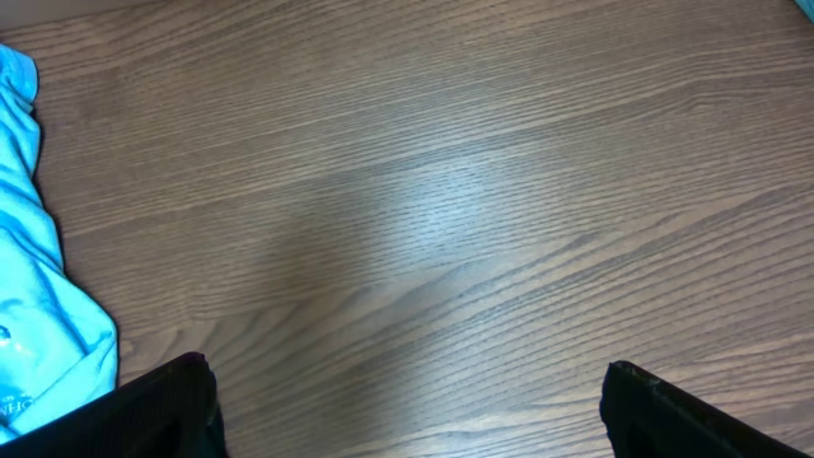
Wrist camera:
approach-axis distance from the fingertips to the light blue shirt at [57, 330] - 0.158 m
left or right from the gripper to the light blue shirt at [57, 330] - left
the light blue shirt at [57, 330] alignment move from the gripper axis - left by 0.249 m / down by 0.119 m
